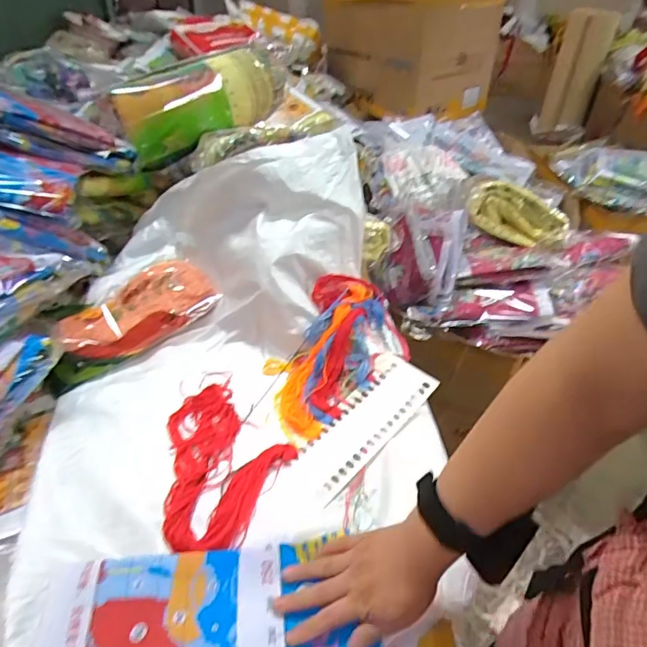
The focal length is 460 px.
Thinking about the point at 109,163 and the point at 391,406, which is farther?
the point at 109,163

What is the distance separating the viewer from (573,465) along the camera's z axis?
1.084 feet

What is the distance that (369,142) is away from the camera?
1801 millimetres

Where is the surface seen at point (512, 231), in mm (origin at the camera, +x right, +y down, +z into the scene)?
(502, -245, 1233)

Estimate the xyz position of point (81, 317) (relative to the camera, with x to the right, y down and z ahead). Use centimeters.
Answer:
(-35.7, -0.9, 68.5)

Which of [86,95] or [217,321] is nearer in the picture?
[217,321]

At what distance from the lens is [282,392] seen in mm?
679

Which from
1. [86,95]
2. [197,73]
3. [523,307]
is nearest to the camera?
[197,73]

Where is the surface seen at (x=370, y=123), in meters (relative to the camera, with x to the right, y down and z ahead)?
(0.184, -0.782, 1.818)

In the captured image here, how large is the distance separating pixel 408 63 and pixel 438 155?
40.0 centimetres

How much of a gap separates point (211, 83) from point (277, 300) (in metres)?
0.403

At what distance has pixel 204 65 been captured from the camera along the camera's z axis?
809 mm

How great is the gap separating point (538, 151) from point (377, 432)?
6.404 feet

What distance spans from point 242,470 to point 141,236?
18.54 inches

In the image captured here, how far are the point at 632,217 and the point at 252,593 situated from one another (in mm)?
1768

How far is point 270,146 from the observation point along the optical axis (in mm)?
707

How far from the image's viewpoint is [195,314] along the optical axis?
736 millimetres

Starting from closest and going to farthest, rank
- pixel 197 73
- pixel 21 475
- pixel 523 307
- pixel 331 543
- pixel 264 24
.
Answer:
pixel 331 543 → pixel 21 475 → pixel 197 73 → pixel 523 307 → pixel 264 24

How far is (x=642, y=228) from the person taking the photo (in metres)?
1.602

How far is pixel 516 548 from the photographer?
15.88 inches

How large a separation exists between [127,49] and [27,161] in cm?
137.6

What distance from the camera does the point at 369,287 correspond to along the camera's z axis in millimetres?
742

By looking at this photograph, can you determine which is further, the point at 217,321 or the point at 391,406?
the point at 217,321
